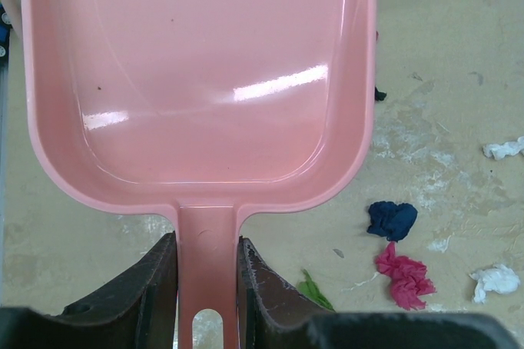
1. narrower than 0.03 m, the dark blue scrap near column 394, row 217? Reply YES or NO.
NO
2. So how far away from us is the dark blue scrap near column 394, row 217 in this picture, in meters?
around 0.368 m
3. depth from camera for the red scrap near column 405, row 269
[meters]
around 0.354 m
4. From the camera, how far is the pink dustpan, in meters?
around 0.157 m
